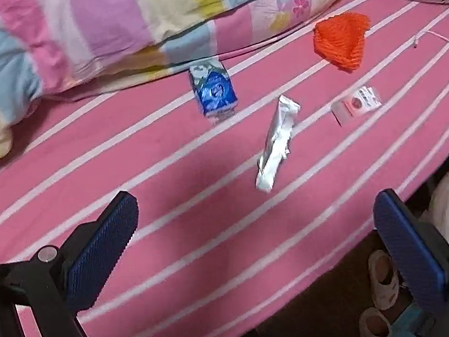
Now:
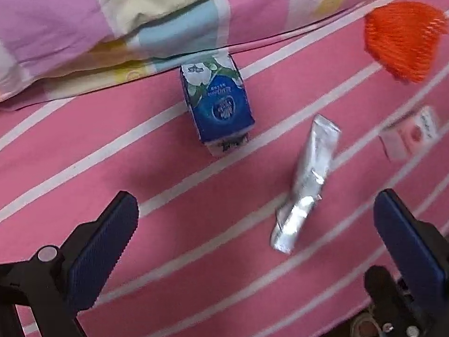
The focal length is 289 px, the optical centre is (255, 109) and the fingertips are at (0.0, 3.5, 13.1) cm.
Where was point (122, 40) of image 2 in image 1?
[157, 46]
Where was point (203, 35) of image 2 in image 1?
[202, 45]
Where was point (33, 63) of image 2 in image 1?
[104, 58]
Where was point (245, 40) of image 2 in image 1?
[228, 50]
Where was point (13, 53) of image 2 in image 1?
[93, 51]
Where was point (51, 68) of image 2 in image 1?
[115, 62]
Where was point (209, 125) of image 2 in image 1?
[208, 101]
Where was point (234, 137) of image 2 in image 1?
[225, 110]
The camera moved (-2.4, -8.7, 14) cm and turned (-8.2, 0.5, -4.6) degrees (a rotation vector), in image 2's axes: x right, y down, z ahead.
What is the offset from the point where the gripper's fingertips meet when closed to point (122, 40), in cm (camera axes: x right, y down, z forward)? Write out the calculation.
Same point in image 1: (157, 46)
Lens distortion: large, but it mostly cancels out here
Corrected for the turn = (157, 46) rotated by (8.2, -0.5, 4.6) degrees = (157, -8)
Shift in y = -8 - 40 = -48 px
Pixels from centre = -8 - 109 = -117 px
Depth = (focal length * move down - pixels from centre * move ahead) / shift = (289 * (-8.7) - (-117) * 14) / (-48) = (-2514.3 - (-1638)) / (-48) = -876.3 / (-48) = 18.3 cm
Right of the camera ~ -9.3 cm
Down from the camera ~ -4.9 cm
From the fingertips = (right, down, depth) - fingertips = (-9.3, -4.9, 18.3) - (0.0, 3.5, 13.1) = (-9.3, -8.4, 5.2) cm
Between the fingers? no
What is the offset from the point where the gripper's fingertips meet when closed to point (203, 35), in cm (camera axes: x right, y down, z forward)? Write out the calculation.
Same point in image 1: (202, 45)
Lens distortion: small
Corrected for the turn = (202, 45) rotated by (8.2, -0.5, 4.6) degrees = (204, -5)
Shift in y = -5 - 35 = -40 px
Pixels from centre = -5 - 109 = -114 px
Depth = (focal length * move down - pixels from centre * move ahead) / shift = (289 * (-8.7) - (-114) * 14) / (-40) = (-2514.3 - (-1596)) / (-40) = -918.3 / (-40) = 23.0 cm
Right of the camera ~ -4.2 cm
Down from the camera ~ -6.1 cm
From the fingertips = (right, down, depth) - fingertips = (-4.2, -6.1, 23.0) - (0.0, 3.5, 13.1) = (-4.2, -9.6, 9.9) cm
Between the fingers? no
